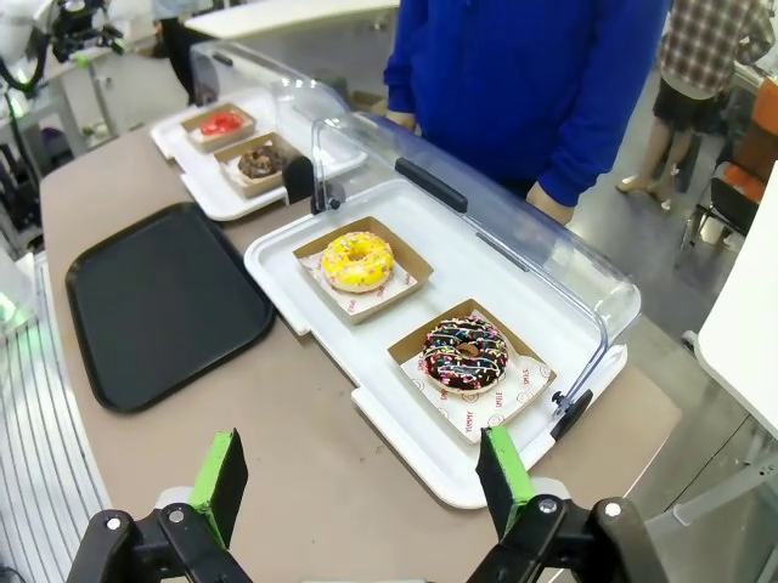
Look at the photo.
Would the yellow donut located at 358,260 go between two walls 20 cm apart? (yes/no)
yes
What's the camera's distance to the sprinkled chocolate donut located at 466,351? (in centimetres)
roughly 47.5 cm
Before I pick it up, is the sprinkled chocolate donut located at 466,351 wider than 14 cm? (yes/no)
no
What's the depth of the black tray located at 165,303 in this frame? (in centimetres)
roughly 55.6 cm
